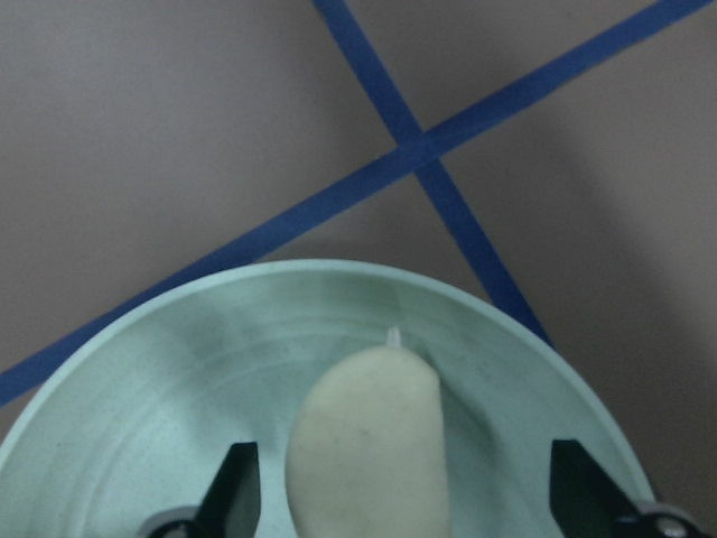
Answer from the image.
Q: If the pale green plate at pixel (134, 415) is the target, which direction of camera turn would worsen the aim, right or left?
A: right
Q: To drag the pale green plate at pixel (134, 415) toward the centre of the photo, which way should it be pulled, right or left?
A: right
